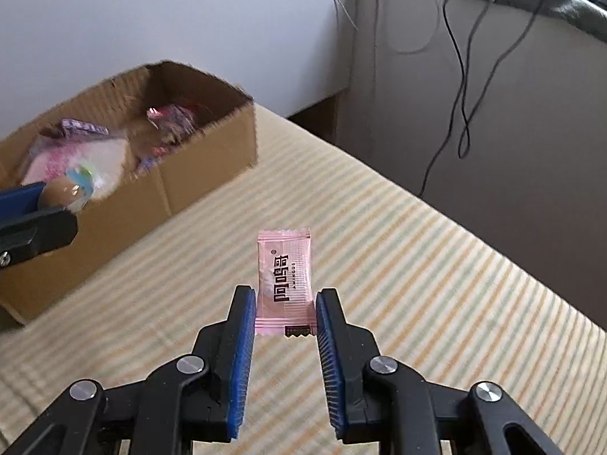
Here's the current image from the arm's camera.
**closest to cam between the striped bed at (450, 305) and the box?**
The striped bed

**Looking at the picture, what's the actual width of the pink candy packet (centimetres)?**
Approx. 1.9 cm

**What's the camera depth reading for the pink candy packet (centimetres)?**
Approx. 12.8 cm

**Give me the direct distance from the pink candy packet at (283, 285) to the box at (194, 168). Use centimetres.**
Approx. 15.6 cm

